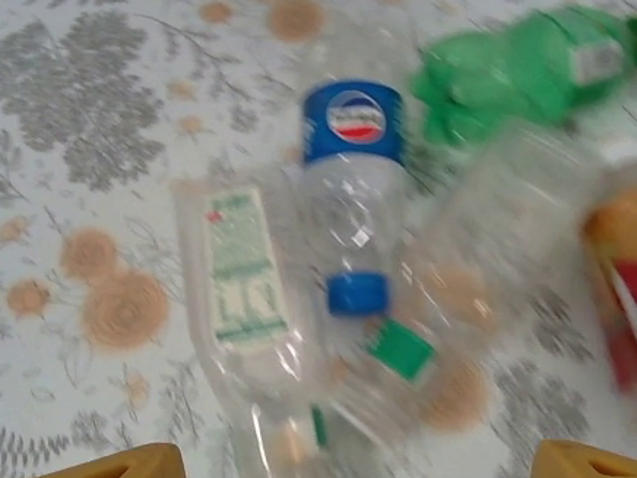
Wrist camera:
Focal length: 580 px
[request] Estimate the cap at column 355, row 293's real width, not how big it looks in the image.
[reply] 0.8 inches.
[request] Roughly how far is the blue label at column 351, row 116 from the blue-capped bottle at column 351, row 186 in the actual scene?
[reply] 1.4 inches.
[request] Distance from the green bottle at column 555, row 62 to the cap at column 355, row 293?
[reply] 6.2 inches.
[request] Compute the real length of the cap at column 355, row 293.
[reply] 1.2 inches.
